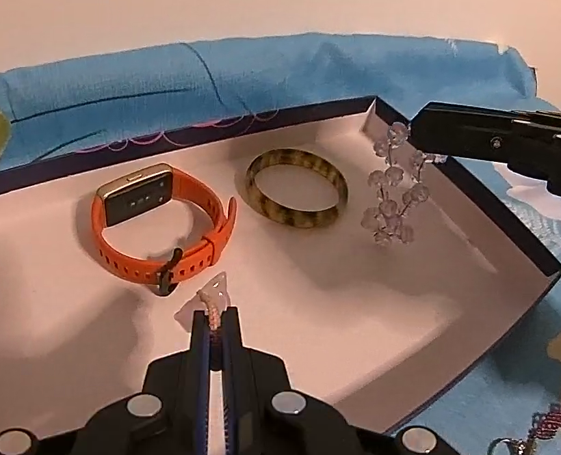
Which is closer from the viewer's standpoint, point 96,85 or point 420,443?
point 420,443

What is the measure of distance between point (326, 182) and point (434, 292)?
9.5cm

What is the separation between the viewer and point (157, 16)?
0.26 metres

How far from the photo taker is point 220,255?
0.678ft

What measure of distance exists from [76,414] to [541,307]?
0.854 ft

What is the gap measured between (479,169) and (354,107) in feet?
0.39

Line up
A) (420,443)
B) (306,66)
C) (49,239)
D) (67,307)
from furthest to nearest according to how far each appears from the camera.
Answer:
(306,66)
(49,239)
(67,307)
(420,443)

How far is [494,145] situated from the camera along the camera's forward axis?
5.80 inches

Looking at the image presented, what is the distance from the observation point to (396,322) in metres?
0.20

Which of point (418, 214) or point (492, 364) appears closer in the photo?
point (492, 364)

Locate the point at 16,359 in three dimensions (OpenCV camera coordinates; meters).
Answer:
(-0.108, 0.057, 0.144)

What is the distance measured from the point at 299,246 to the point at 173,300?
7.3 cm

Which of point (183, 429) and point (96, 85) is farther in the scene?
point (96, 85)

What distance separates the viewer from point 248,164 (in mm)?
257

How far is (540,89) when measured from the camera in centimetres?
66.5

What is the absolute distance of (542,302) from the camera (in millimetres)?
229

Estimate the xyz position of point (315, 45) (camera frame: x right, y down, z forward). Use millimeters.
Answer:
(34, -154, 336)

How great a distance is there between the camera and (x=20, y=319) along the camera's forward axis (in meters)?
0.16

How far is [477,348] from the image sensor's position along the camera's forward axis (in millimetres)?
197

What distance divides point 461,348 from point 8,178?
0.815ft

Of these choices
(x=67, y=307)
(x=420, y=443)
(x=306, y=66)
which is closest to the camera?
(x=420, y=443)

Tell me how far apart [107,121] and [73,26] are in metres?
0.07

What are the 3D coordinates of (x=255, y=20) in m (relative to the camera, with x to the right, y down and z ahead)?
(-0.015, -0.165, 0.307)
